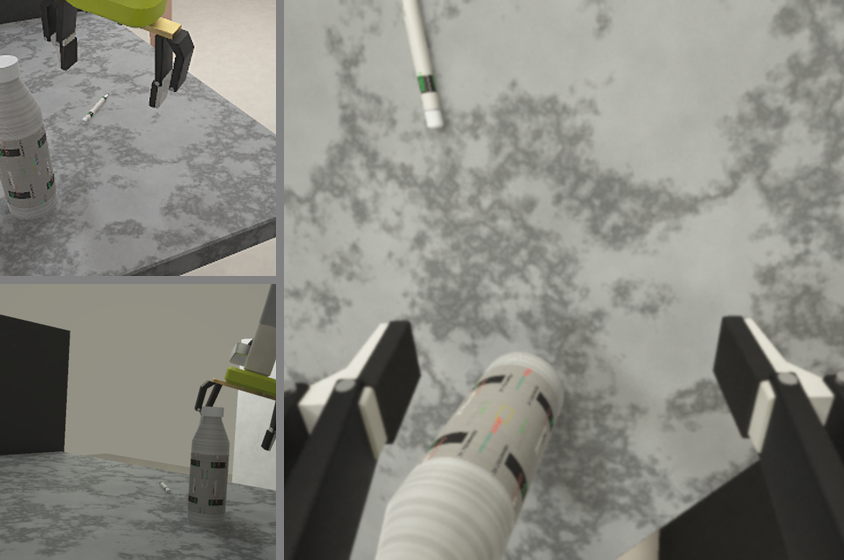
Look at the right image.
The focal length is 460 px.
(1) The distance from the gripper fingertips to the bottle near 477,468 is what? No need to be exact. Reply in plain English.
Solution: 8 centimeters.
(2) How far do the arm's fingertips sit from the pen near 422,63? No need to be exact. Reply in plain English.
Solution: roughly 17 centimeters
